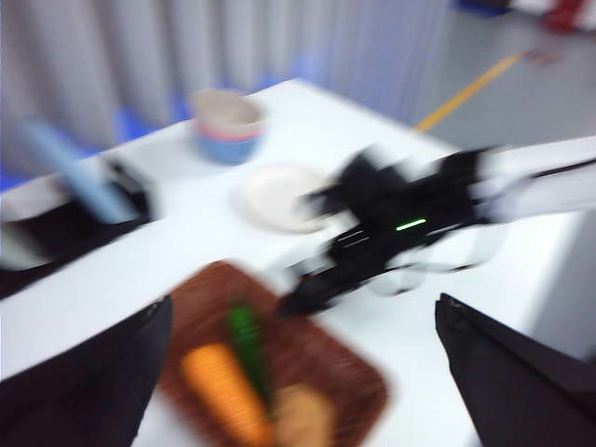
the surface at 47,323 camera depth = 57 centimeters
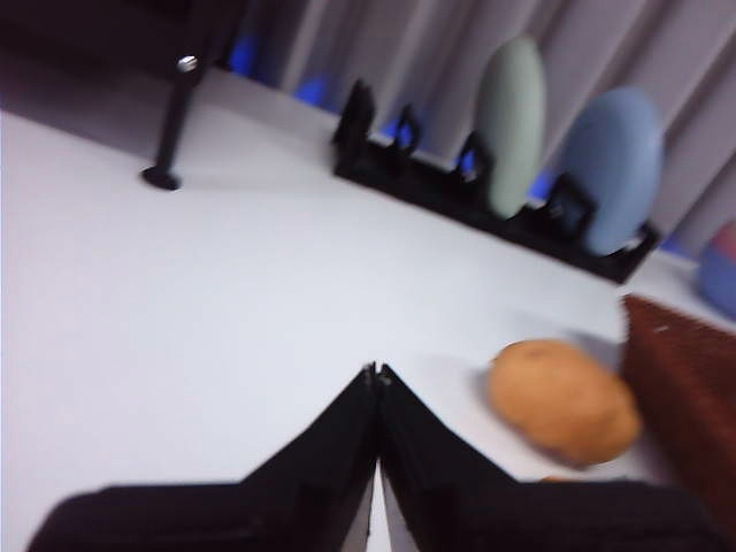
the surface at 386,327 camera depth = 37 centimeters
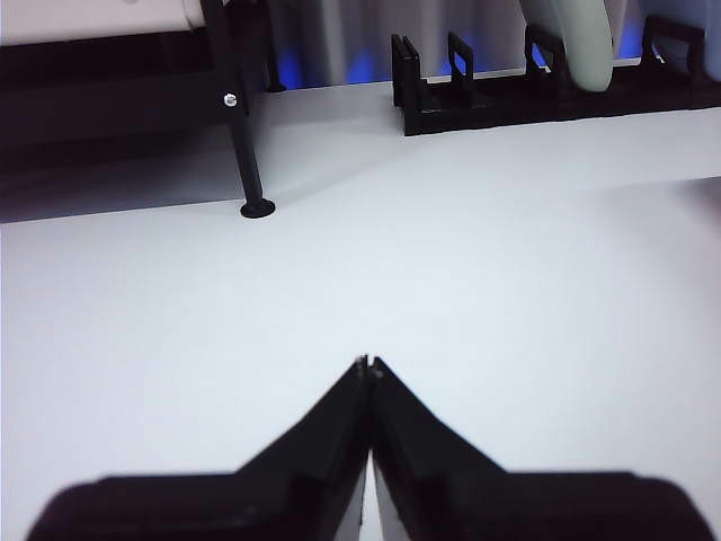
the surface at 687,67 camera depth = 54 centimeters
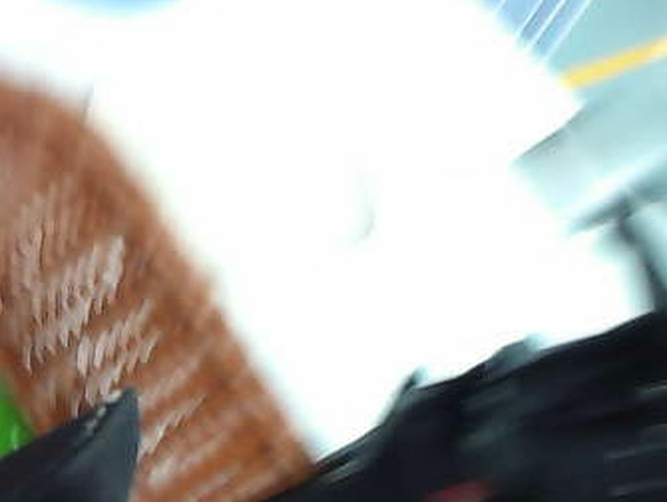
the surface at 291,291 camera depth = 55 centimeters
